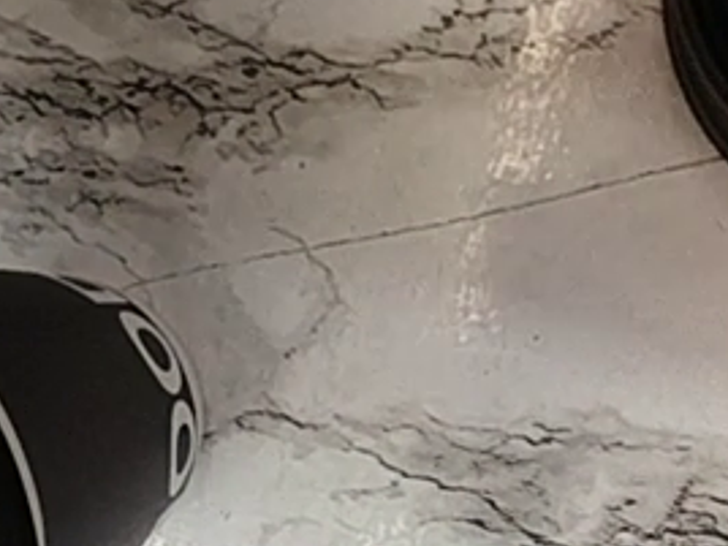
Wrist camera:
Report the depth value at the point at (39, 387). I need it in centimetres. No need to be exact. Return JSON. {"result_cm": 12}
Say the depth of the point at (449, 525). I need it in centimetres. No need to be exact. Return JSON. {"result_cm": 20}
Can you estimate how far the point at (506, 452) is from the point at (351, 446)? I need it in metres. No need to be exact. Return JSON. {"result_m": 0.03}
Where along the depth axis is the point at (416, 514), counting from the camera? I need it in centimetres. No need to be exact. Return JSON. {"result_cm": 20}
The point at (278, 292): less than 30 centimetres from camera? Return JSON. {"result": true}
